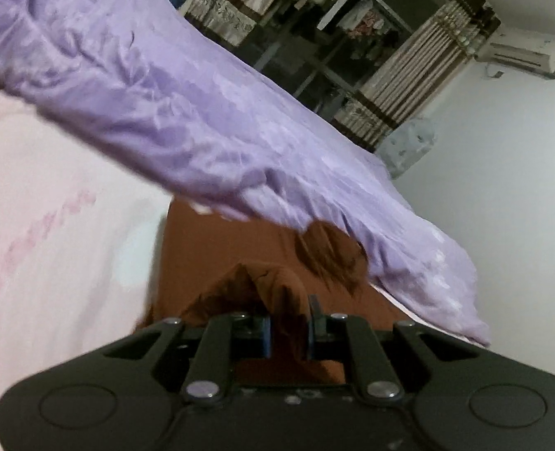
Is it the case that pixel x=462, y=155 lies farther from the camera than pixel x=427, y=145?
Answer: No
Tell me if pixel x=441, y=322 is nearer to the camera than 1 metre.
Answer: Yes
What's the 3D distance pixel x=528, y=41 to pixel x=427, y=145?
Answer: 1.44 metres
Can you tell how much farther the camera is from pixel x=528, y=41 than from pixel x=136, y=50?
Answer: 1.06 metres
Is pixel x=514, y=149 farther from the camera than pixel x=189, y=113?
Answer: Yes
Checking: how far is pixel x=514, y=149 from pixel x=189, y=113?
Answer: 2.07 metres
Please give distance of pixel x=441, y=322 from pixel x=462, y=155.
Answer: 1.79 metres
